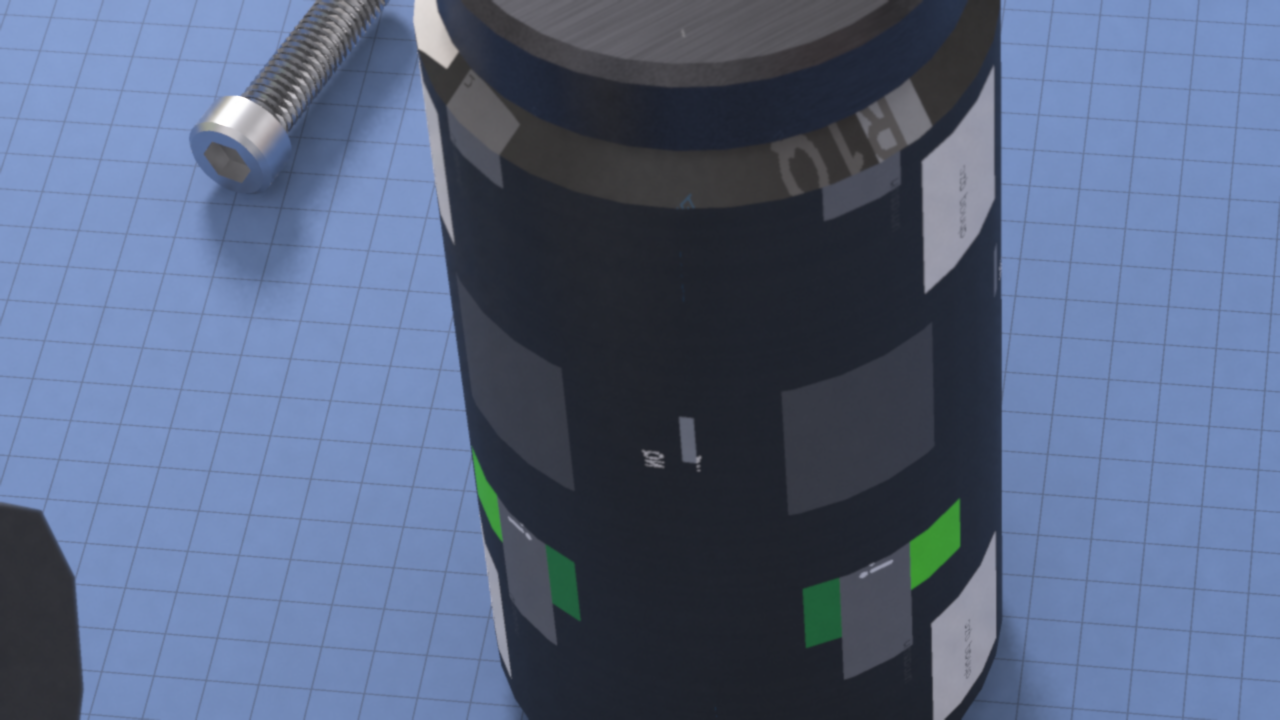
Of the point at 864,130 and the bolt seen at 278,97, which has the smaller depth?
The point at 864,130

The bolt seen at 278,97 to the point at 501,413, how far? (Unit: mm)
About 150 mm

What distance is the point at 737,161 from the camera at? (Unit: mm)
About 569 mm

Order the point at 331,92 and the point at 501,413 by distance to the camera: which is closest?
The point at 501,413

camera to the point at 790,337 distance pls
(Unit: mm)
About 588 mm

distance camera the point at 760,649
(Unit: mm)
About 635 mm

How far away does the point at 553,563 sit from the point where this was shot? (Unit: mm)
About 636 mm

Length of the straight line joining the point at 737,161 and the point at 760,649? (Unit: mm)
About 92 mm

